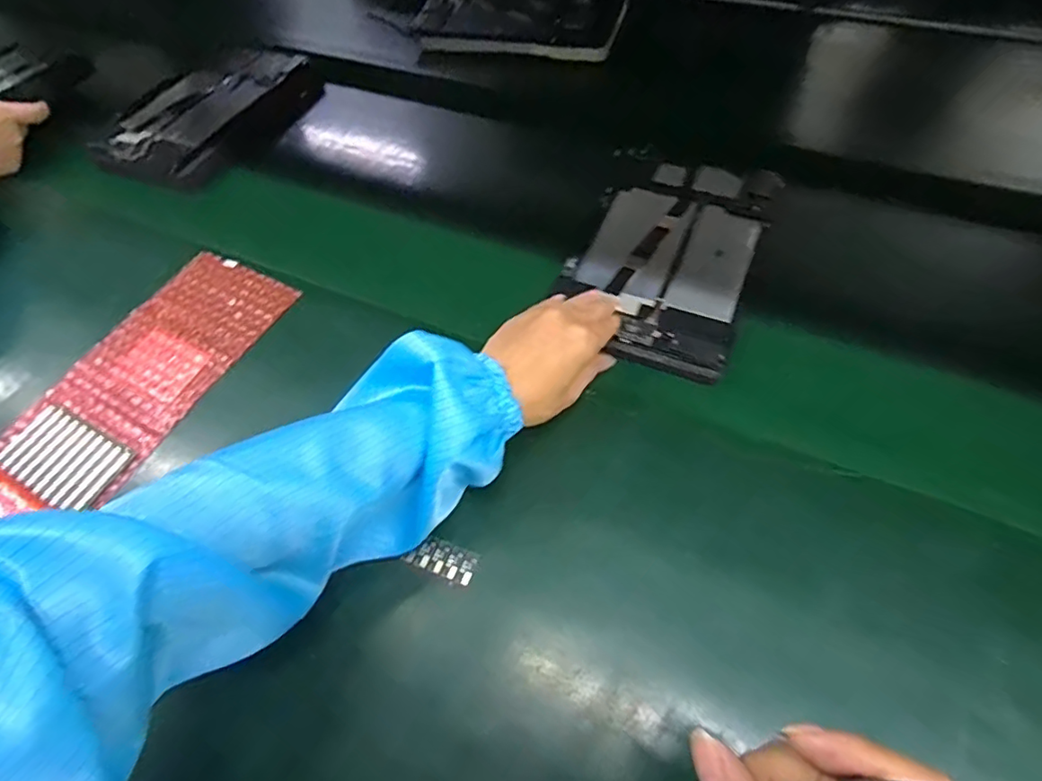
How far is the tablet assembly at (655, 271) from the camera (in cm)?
48.7
